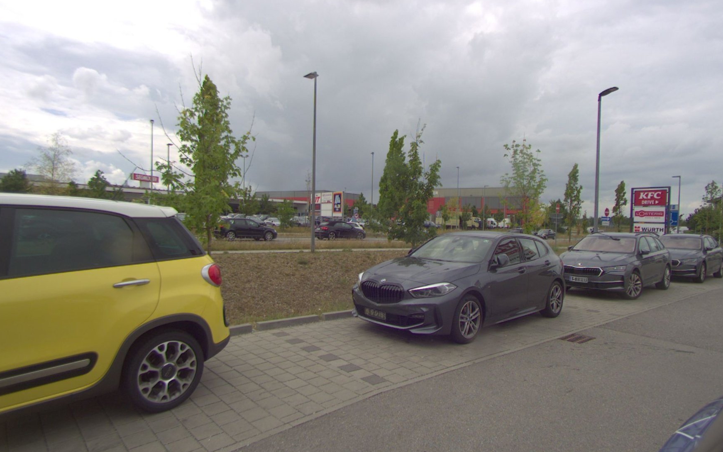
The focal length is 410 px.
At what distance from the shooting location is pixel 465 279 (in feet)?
17.7

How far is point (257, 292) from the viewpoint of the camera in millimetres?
12887

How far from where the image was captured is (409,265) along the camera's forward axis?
5.73 meters

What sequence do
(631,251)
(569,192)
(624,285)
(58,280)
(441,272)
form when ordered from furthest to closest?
(569,192), (631,251), (624,285), (441,272), (58,280)

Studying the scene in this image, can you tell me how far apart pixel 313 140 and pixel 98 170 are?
150ft

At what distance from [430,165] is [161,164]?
8.91 m

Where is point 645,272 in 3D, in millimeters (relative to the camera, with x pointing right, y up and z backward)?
(6704, -1072, -9783)

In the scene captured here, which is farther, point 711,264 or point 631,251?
point 711,264

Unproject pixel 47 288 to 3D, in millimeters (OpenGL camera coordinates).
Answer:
(-2059, -394, -2685)

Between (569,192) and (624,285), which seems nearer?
(624,285)

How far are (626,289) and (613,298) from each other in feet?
1.09

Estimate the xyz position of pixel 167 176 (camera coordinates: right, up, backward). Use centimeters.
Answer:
(-385, 95, -812)

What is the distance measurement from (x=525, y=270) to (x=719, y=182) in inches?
1535

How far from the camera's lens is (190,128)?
936cm

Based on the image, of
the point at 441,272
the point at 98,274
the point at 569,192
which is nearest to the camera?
the point at 98,274

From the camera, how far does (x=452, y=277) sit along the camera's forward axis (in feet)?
17.4

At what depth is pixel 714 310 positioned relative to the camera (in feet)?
26.2

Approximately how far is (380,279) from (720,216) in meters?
40.4

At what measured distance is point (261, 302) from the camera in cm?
1249

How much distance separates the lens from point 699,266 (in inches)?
492

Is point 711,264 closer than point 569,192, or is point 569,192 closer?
point 711,264

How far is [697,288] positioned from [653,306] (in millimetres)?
4022

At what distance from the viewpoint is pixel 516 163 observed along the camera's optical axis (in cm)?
1779
